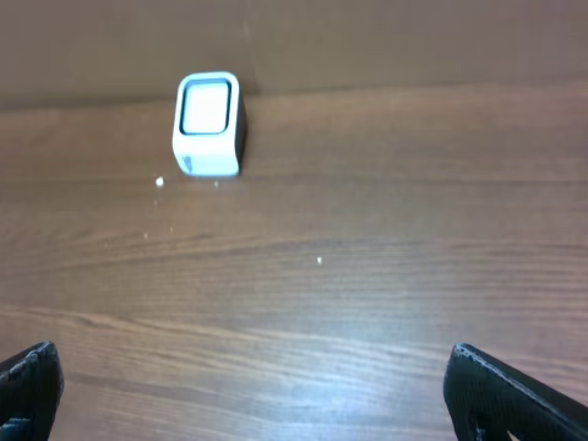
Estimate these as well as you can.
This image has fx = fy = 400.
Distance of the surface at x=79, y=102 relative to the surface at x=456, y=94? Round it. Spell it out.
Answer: Sixty-four centimetres
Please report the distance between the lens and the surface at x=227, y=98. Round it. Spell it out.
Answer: Fifty-three centimetres
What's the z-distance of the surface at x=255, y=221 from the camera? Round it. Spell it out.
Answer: Fifty-two centimetres
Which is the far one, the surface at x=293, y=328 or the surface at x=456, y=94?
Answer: The surface at x=456, y=94
